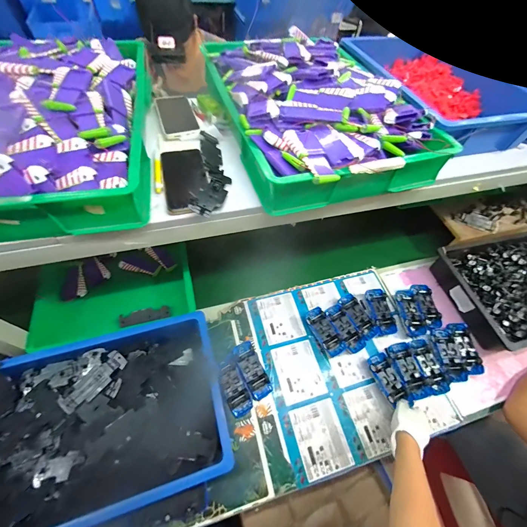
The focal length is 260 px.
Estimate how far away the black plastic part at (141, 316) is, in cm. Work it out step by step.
Opposite edges: (118, 321), (170, 310)
True size across the line of sight ~ 13.7 cm
Size in pixels = sqrt((170 - 118)**2 + (321 - 310)**2) = 53 px
Distance from the camera = focal length * true size / size in pixels = 260 * 13.7 / 53 = 67.2 cm
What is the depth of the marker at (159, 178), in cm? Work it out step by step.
Opposite edges: (157, 158), (159, 194)
True size across the line of sight ~ 6.5 cm
Size in pixels = sqrt((159 - 157)**2 + (194 - 158)**2) = 36 px
Distance from the camera = focal length * true size / size in pixels = 260 * 6.5 / 36 = 46.9 cm
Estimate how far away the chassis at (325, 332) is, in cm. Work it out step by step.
Opposite edges: (311, 310), (338, 355)
True size across the line of sight ~ 14.0 cm
Size in pixels = sqrt((338 - 311)**2 + (355 - 310)**2) = 52 px
Distance from the camera = focal length * true size / size in pixels = 260 * 14.0 / 52 = 70.0 cm
